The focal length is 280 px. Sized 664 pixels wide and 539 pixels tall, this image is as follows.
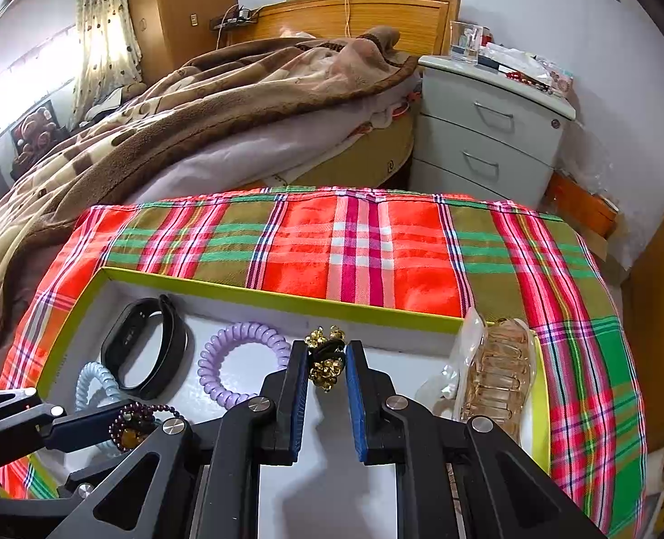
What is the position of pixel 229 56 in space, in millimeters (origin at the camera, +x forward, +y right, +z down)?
(886, -429, -925)

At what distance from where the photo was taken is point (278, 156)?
438 mm

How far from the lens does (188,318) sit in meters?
0.156

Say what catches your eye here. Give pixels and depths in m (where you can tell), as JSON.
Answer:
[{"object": "purple coil hair tie", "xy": [240, 360]}, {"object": "grey nightstand", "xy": [485, 134], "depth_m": 0.555}, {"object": "plaid cloth", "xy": [363, 243], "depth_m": 0.189}, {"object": "black wristband", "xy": [144, 347], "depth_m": 0.144}, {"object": "light blue coil hair tie", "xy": [92, 383]}, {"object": "brown blanket", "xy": [190, 111], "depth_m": 0.379}]

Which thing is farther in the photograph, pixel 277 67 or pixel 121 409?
pixel 277 67

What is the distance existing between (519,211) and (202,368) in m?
0.281

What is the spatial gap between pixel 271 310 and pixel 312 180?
0.449m

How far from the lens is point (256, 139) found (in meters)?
0.407

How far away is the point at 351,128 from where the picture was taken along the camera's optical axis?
526 mm

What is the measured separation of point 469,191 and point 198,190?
66.0 cm

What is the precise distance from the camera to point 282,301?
0.133 metres

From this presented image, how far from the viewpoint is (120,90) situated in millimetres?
1336

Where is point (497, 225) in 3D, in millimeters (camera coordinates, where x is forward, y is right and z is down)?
(204, 140, -38)

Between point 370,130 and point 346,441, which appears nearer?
point 346,441

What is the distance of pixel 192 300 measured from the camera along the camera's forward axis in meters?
0.147

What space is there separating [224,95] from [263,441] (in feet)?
1.745

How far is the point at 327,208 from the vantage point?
213 mm

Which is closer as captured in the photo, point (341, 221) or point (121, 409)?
point (121, 409)
